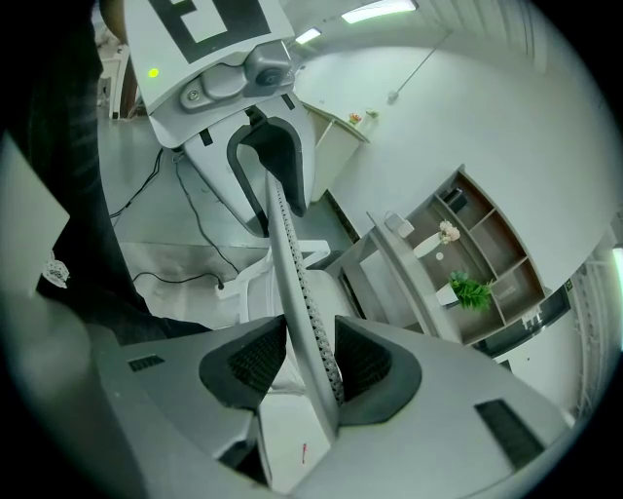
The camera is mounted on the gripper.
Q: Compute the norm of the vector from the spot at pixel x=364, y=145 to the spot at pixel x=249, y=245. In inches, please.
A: 56.3 in
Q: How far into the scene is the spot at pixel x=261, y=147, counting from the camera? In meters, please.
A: 0.144 m
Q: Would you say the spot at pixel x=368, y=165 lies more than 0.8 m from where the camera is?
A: yes
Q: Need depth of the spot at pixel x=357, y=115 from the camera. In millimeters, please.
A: 1220 mm
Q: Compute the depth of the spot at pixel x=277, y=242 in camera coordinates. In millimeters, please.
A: 106 mm
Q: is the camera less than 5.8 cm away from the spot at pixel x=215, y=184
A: no
